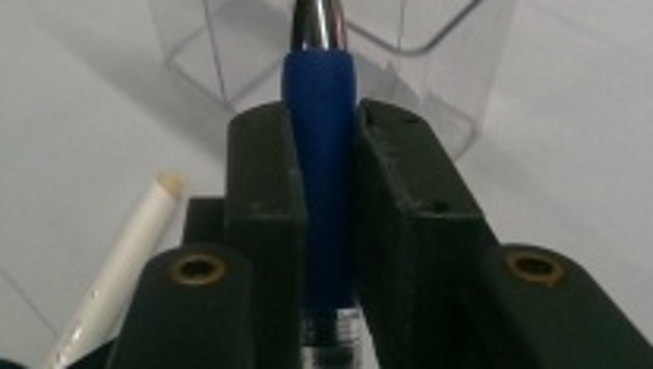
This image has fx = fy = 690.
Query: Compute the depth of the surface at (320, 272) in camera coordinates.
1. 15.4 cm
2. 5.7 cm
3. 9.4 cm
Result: 3
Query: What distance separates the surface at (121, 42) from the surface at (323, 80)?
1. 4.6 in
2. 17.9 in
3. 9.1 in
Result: 3
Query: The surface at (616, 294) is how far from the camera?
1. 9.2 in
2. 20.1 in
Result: 1
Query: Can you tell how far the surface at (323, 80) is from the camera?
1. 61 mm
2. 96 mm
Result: 2
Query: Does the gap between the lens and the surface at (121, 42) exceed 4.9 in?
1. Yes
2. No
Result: 1
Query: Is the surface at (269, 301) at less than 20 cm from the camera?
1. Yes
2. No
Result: 1
